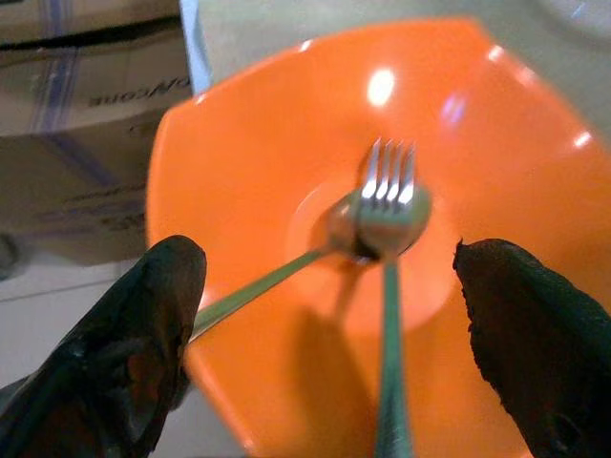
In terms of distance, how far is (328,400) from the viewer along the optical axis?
14.5cm

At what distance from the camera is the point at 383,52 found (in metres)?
0.186

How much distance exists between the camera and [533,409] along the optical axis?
7.3 cm

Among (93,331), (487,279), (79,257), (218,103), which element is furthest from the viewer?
(79,257)

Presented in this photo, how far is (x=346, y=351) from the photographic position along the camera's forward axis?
0.535ft

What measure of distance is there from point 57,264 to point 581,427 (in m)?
0.966

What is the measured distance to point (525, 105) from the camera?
0.190m

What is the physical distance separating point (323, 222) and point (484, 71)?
110 mm

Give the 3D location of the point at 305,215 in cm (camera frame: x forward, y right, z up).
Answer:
(19.3, 0.0, 0.5)

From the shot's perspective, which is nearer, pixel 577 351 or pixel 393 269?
pixel 577 351

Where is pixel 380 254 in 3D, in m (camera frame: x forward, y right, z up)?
(0.179, 0.034, -0.013)

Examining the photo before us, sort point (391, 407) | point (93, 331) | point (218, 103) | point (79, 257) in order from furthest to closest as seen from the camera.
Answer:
point (79, 257)
point (218, 103)
point (391, 407)
point (93, 331)

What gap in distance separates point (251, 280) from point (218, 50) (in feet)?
0.479

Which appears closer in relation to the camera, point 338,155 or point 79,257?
point 338,155

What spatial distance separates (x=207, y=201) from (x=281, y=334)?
66 mm

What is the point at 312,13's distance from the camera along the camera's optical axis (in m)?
0.243

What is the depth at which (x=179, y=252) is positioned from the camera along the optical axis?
0.290ft

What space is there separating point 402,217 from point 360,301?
4.3 centimetres

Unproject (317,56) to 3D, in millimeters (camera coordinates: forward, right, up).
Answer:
(178, 5, 77)

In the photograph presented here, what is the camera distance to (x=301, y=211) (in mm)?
194

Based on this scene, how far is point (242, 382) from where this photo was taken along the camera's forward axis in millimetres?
134

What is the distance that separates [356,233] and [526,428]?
0.375 feet

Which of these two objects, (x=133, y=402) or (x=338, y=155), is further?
(x=338, y=155)
